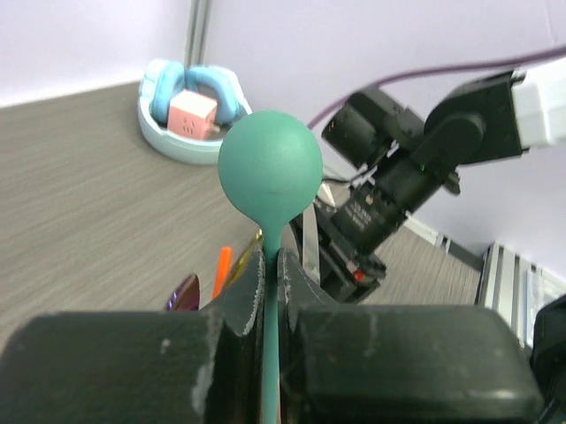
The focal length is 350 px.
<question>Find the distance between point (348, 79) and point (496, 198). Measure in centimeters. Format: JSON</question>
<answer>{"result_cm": 33.7}</answer>
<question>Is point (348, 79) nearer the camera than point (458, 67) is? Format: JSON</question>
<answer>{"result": false}</answer>
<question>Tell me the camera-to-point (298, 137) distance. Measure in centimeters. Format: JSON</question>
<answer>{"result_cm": 13.3}</answer>
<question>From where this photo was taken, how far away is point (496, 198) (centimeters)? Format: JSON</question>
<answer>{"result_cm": 60.4}</answer>
